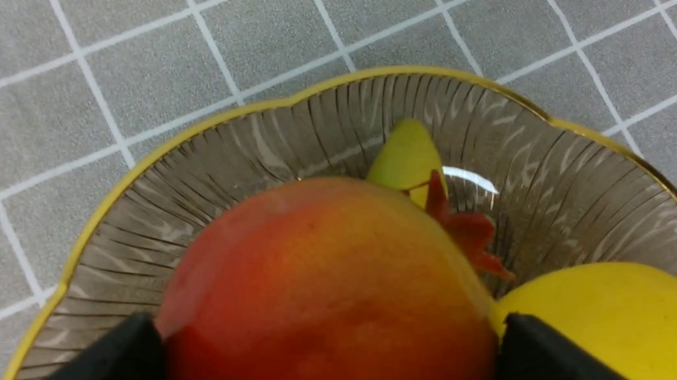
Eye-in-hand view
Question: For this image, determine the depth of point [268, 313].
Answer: Maybe 97 mm.

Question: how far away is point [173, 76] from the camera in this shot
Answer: Approximately 233 mm.

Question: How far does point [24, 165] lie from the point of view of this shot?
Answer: Looks like 210 mm.

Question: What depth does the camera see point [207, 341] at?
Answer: Somewhere near 99 mm.

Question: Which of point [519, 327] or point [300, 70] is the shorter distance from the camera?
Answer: Point [519, 327], I think.

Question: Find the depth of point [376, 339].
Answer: It's about 95 mm away.

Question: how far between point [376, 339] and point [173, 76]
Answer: roughly 171 mm

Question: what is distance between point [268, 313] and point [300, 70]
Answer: It's about 172 mm.

